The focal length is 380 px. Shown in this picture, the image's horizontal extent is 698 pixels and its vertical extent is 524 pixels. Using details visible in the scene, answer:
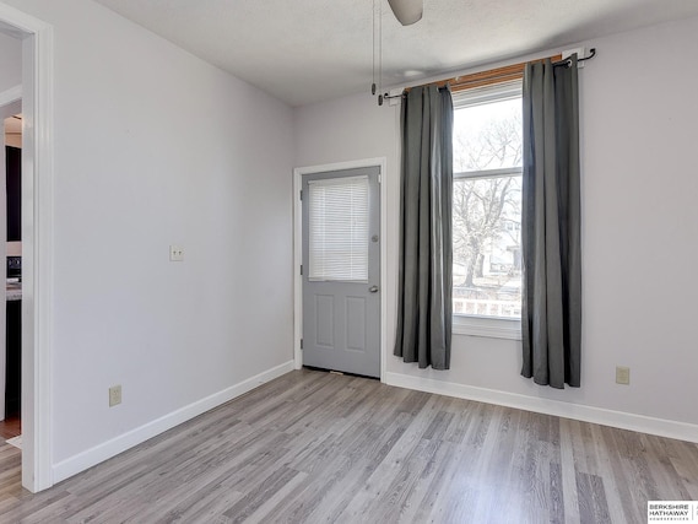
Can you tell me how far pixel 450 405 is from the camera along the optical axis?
3.12 metres

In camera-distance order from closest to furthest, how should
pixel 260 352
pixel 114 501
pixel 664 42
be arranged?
pixel 114 501 → pixel 664 42 → pixel 260 352

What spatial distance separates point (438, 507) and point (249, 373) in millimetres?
2070

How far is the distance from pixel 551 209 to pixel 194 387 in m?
2.98

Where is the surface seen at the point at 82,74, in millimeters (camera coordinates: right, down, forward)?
(-1532, -1079, 2153)

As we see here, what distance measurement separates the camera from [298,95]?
12.1 feet

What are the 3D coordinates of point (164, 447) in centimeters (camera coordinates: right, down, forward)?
(-119, 120, 244)

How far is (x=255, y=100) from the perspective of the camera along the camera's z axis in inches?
137

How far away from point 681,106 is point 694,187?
0.54m

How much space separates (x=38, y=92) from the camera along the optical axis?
196cm

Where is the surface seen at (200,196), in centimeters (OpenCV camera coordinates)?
(-116, -51, 294)

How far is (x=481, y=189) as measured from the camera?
3.21 m

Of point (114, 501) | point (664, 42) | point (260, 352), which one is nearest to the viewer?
point (114, 501)

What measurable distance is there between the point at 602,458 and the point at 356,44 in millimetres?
3178

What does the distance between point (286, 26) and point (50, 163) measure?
166 centimetres

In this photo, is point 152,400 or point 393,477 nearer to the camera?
point 393,477

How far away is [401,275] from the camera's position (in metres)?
3.41

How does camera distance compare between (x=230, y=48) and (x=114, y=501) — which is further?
(x=230, y=48)

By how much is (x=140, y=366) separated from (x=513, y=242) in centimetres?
292

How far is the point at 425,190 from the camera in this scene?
3254 millimetres

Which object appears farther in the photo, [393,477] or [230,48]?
[230,48]

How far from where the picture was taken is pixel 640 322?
8.71ft

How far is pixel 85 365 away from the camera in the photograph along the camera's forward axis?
7.15ft
